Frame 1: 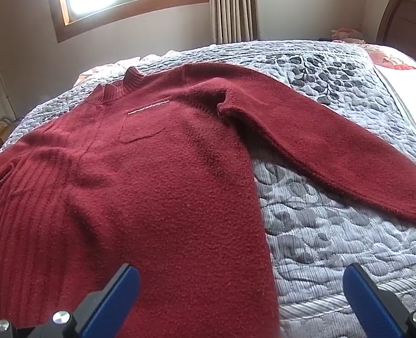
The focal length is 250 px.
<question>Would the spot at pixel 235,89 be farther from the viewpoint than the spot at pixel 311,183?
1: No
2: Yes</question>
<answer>2</answer>
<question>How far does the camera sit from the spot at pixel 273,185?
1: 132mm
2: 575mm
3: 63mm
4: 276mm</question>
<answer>4</answer>
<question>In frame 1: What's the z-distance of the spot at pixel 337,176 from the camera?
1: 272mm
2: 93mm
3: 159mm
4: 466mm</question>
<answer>1</answer>
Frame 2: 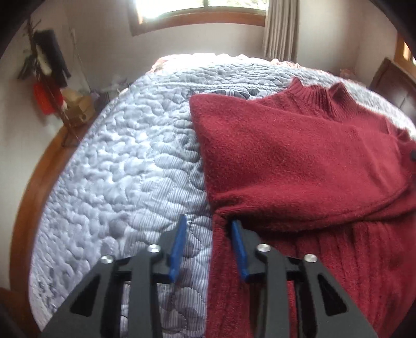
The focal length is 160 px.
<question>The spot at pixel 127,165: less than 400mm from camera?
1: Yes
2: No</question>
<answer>1</answer>
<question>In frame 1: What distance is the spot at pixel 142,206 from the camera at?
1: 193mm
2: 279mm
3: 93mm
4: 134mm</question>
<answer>2</answer>
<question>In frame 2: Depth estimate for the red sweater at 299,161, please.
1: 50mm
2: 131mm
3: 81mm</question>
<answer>2</answer>
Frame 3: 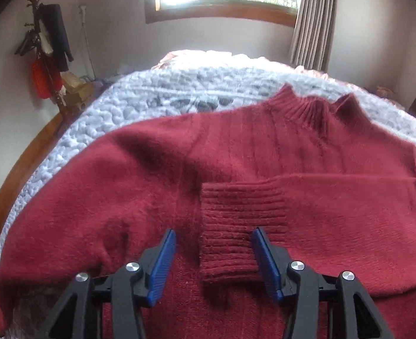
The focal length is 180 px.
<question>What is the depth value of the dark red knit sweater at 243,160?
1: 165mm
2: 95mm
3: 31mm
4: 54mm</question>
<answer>1</answer>
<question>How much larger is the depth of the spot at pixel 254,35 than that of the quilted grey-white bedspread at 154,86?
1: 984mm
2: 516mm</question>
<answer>1</answer>
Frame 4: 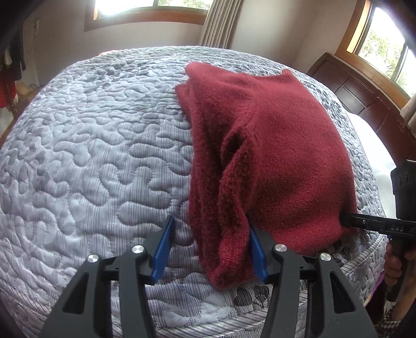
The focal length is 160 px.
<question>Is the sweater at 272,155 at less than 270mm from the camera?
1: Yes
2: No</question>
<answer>1</answer>
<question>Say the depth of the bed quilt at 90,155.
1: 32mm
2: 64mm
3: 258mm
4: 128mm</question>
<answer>4</answer>
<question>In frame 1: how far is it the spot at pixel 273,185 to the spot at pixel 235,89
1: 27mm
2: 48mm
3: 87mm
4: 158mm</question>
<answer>4</answer>
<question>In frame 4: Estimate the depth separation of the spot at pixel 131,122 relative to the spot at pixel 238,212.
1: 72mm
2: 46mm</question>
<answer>1</answer>
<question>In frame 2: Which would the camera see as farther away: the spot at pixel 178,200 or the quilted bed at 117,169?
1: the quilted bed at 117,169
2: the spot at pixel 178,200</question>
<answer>1</answer>
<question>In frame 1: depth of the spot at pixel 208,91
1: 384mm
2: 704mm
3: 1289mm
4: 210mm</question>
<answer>1</answer>
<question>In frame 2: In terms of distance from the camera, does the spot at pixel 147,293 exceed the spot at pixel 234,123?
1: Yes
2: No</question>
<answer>2</answer>
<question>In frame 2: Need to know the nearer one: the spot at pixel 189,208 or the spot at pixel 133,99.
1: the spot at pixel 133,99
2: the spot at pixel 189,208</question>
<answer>2</answer>
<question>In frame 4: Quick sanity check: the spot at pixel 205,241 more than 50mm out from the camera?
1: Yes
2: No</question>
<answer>1</answer>
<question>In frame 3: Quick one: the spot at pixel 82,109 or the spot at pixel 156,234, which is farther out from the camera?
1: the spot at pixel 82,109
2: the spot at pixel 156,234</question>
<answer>1</answer>
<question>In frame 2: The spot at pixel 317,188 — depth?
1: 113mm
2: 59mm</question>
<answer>1</answer>
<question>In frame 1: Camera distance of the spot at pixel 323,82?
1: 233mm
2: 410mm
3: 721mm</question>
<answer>2</answer>
